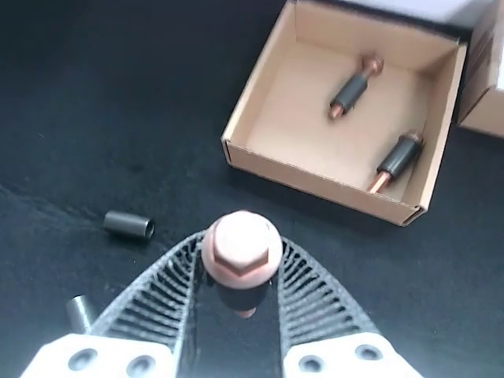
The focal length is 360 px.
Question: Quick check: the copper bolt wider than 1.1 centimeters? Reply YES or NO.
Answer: YES.

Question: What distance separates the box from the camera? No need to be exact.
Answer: Roughly 26 centimeters.

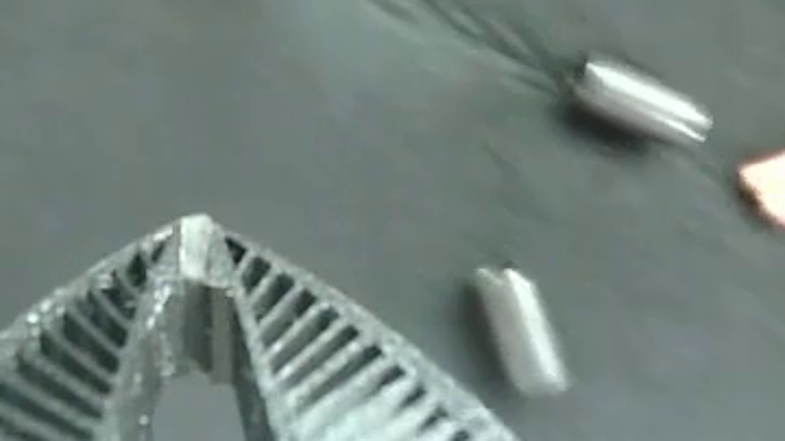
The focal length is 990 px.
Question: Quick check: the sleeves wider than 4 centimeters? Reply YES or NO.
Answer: NO.

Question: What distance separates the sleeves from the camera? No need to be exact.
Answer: Roughly 27 centimeters.

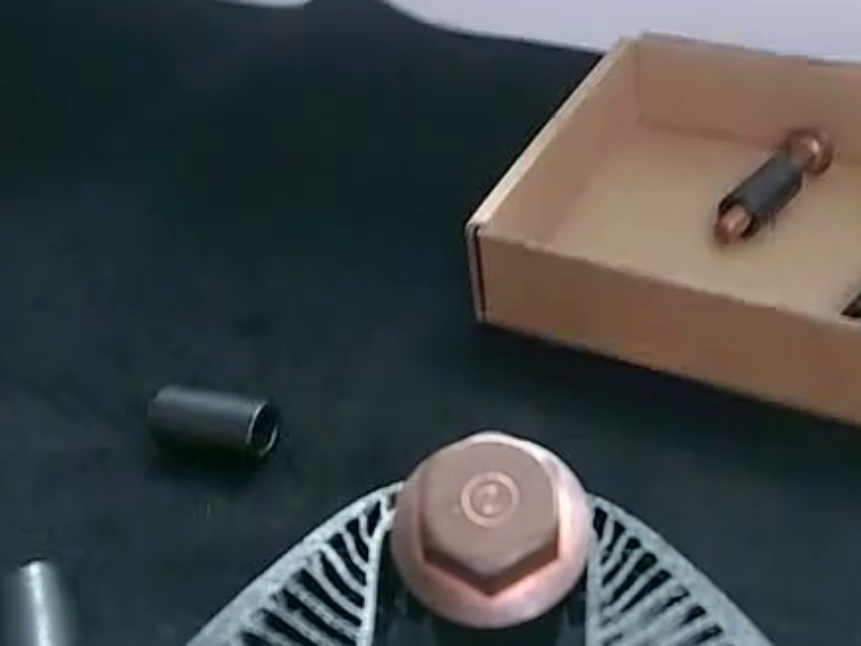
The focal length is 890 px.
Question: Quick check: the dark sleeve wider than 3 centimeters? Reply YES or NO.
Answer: NO.

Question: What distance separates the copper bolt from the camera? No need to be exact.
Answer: Roughly 11 centimeters.

